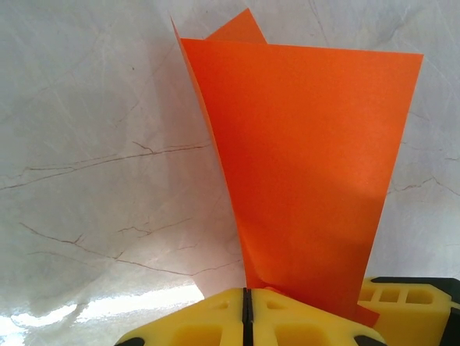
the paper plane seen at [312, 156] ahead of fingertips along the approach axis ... 3.6 cm
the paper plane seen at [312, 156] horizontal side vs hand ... right
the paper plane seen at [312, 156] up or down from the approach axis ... up
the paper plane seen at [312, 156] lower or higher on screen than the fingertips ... higher
